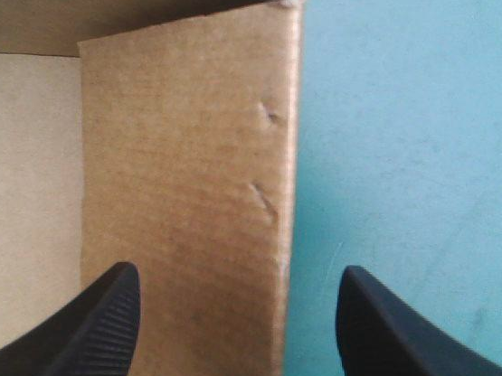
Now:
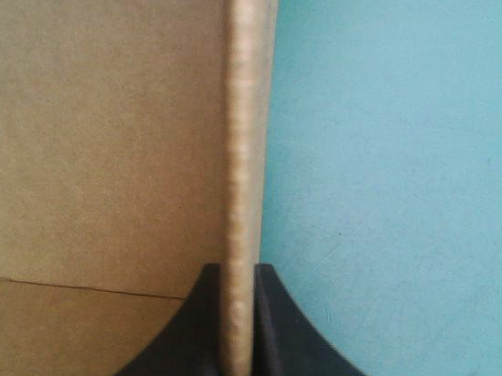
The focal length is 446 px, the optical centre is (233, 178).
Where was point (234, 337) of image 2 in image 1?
moved
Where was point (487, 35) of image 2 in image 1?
out of view
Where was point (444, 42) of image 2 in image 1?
out of view
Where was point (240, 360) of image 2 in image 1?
moved
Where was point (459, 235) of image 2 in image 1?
[440, 129]
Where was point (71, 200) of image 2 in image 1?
out of view
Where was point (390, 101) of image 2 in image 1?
out of view
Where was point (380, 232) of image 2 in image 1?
[325, 153]
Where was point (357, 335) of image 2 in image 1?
[318, 301]
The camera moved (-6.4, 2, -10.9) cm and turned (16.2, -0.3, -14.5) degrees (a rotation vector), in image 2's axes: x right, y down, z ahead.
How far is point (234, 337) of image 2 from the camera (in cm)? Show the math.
In image 1: it moved, so can't triangulate
Depth by eye ~ 8.6 cm
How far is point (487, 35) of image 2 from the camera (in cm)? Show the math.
In image 1: out of view, so can't triangulate
Depth by eye ~ 34.3 cm
